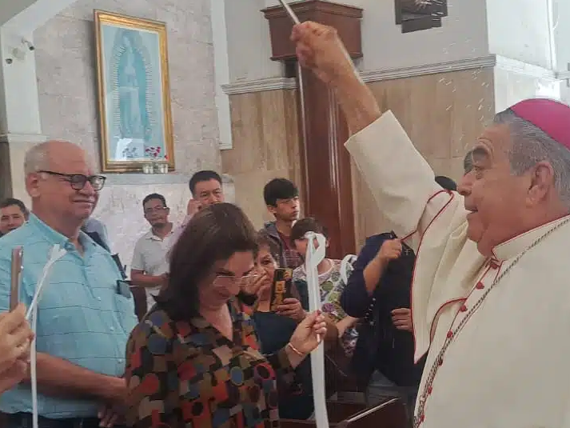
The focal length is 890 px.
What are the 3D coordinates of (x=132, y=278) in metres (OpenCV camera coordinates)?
(-1.04, 0.44, 6.16)

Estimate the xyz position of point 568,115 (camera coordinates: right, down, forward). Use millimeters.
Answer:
(511, -178, 1589)

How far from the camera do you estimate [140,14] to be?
1148 cm

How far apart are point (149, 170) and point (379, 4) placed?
613 cm

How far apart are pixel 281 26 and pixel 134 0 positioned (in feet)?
20.4

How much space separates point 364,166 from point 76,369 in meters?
1.03

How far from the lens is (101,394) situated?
256 cm

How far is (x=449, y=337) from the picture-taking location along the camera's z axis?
1.66 m

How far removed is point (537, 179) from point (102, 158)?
9.67 metres

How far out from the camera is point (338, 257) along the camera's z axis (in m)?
5.66

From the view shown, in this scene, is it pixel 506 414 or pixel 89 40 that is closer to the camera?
pixel 506 414

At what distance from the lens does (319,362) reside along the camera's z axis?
82.0 inches

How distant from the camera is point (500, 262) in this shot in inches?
64.5

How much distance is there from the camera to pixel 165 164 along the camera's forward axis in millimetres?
11661

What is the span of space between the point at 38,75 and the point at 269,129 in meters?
4.94

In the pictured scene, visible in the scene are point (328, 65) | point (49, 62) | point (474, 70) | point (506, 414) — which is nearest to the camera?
point (506, 414)

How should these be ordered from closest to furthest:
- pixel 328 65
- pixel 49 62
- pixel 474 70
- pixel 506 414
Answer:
pixel 506 414
pixel 328 65
pixel 474 70
pixel 49 62

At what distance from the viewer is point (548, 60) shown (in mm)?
6350

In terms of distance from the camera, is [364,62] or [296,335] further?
[364,62]

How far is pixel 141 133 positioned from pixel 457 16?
6546 mm

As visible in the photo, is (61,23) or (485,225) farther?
(61,23)

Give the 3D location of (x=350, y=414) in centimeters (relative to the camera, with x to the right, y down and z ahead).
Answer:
(25, 75, 332)

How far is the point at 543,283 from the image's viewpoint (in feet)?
4.88
